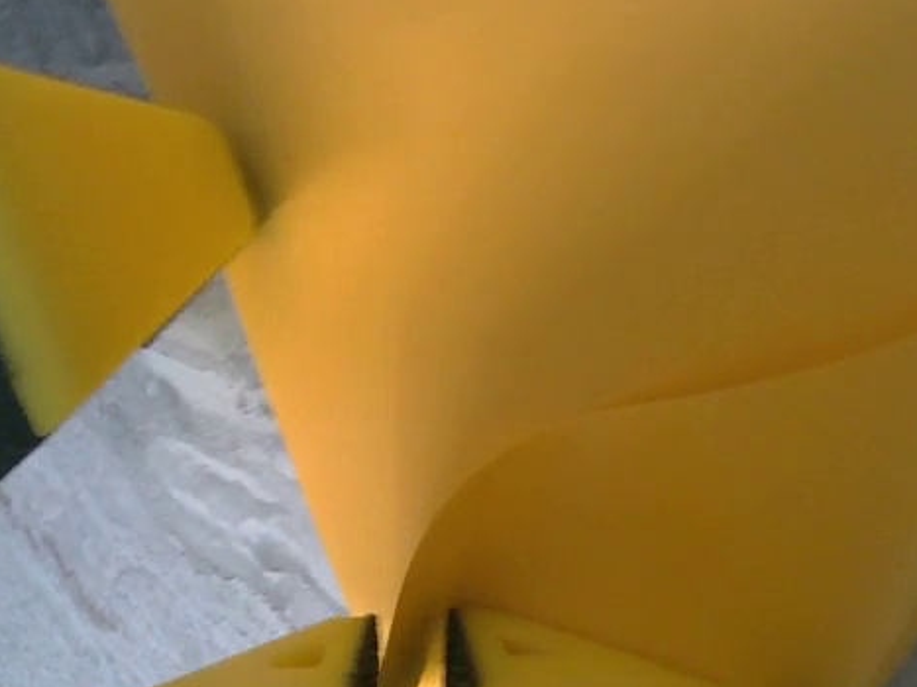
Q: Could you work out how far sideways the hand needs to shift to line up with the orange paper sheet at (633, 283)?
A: 0.7 in to the right.
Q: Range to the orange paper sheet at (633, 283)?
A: 2.7 in.
